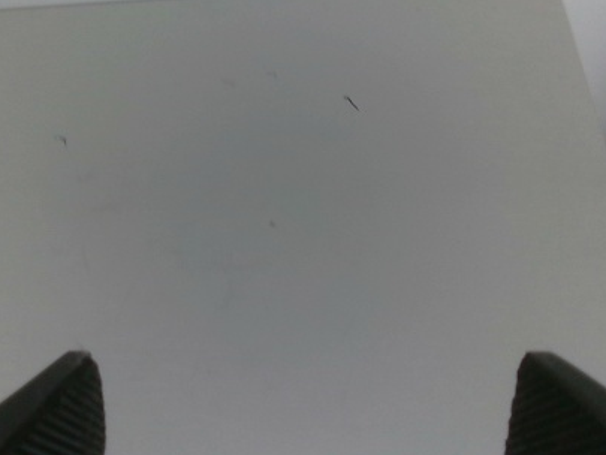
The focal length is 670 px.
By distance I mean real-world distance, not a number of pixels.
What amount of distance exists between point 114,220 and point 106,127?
0.081 meters

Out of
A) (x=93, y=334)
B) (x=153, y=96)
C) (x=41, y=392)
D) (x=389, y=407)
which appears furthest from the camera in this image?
(x=153, y=96)

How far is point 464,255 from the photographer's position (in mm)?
433

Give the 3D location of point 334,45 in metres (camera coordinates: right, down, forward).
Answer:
(0.024, -0.140, 0.524)

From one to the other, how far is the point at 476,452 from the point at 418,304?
8.9 cm

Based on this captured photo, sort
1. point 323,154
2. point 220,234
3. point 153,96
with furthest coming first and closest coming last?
point 153,96, point 323,154, point 220,234

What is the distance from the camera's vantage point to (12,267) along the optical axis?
0.438 metres

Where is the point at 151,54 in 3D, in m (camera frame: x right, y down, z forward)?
(-0.119, -0.136, 0.525)

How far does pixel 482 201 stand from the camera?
452 mm

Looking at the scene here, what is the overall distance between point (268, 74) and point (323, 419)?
0.856 feet

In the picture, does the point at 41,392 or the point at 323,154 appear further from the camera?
the point at 323,154

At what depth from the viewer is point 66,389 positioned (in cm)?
9.8

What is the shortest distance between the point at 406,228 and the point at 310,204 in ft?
0.213

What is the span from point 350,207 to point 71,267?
0.620 feet

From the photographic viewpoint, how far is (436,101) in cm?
49.5

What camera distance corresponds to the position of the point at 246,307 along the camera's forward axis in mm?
420

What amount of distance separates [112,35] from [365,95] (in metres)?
0.211

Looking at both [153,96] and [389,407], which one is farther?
[153,96]

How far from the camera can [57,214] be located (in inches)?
17.98

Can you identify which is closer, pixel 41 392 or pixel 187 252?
pixel 41 392

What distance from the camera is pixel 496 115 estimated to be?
1.594 ft

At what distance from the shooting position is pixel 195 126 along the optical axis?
489 mm

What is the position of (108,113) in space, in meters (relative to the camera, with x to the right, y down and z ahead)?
(-0.146, -0.086, 0.498)
